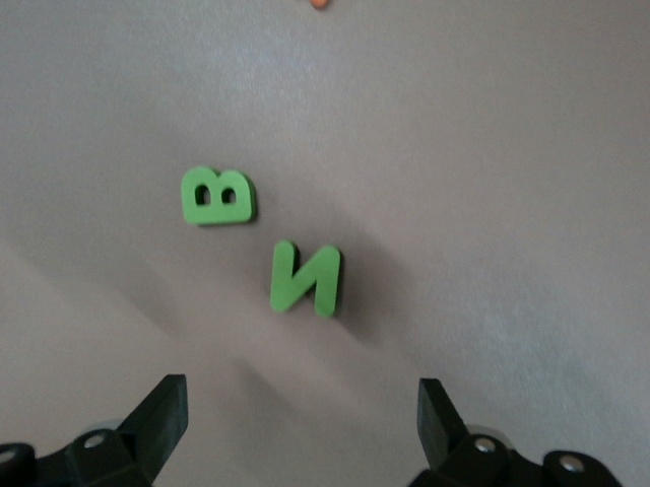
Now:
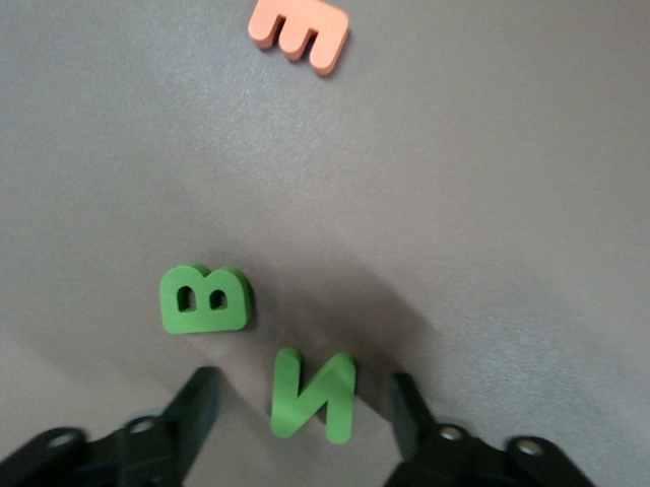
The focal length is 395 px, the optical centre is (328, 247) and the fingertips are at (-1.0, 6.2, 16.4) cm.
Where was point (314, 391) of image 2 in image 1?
[305, 273]
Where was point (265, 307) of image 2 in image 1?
[267, 206]
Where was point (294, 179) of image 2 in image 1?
[293, 97]
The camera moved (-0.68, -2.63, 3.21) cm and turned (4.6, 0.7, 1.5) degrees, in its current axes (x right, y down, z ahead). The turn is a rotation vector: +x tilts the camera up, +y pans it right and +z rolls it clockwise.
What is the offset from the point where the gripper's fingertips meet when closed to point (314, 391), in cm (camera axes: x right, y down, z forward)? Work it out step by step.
Match in image 1: (305, 273)
Lens distortion: small
Corrected for the turn = (305, 273) rotated by (-4.6, -0.7, -1.5) degrees = (301, 306)
Disparity in y = 306 - 391 = -85 px
Pixels from centre = 306 - 247 = 59 px
Depth = (focal length × move down - pixels from centre × move ahead) / disparity = (395 × (-2.63) - 59 × 3.21) / (-85) = (-1038.85 - 189.39) / (-85) = -1228.24 / (-85) = 14.4 cm
Right of the camera = (x - centre x) × depth / focal length = (314 - 328) × 14.4 / 395 = -0.5 cm
Down from the camera = (y - centre y) × depth / focal length = (391 - 247) × 14.4 / 395 = 5.2 cm
From the fingertips = (right, down, depth) - fingertips = (-0.5, 5.2, 14.4) - (-1.0, 6.2, 16.4) = (0.5, -1.0, -2.0) cm
If I closed now, would that point be between the fingertips? maybe
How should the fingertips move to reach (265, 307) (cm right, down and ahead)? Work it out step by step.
Match in image 1: (267, 206)
Lens distortion: small
Corrected for the turn = (267, 206) rotated by (-4.6, -0.7, -1.5) degrees = (262, 239)
Disparity in y = 239 - 307 = -68 px
Pixels from centre = 239 - 247 = -8 px
Depth = (focal length × move down - pixels from centre × move ahead) / disparity = (395 × (-2.63) - (-8) × 3.21) / (-68) = (-1038.85 - (-25.68)) / (-68) = -1013.17 / (-68) = 14.9 cm
Right of the camera = (x - centre x) × depth / focal length = (265 - 328) × 14.9 / 395 = -2.4 cm
Down from the camera = (y - centre y) × depth / focal length = (307 - 247) × 14.9 / 395 = 2.3 cm
From the fingertips = (right, down, depth) - fingertips = (-2.4, 2.3, 14.9) - (-1.0, 6.2, 16.4) = (-1.4, -3.9, -1.5) cm
If I closed now, would that point be between the fingertips? no
